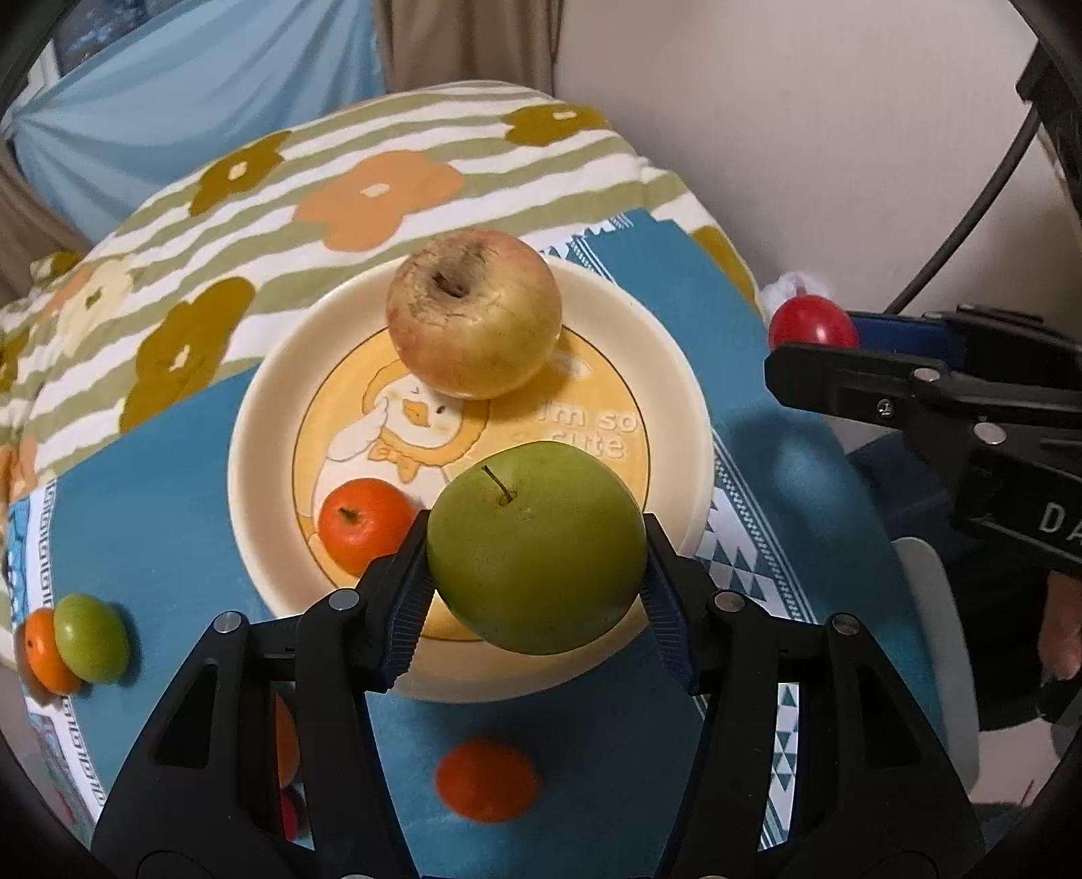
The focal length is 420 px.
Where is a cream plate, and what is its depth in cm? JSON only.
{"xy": [271, 406], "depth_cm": 16.2}
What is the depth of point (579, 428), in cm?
18.2
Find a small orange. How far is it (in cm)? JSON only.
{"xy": [366, 525], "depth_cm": 13.0}
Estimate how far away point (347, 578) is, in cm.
14.3
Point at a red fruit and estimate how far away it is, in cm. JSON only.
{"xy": [812, 323], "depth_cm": 9.4}
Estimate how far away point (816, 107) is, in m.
0.412
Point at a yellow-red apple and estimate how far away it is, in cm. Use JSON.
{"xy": [474, 313], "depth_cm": 14.0}
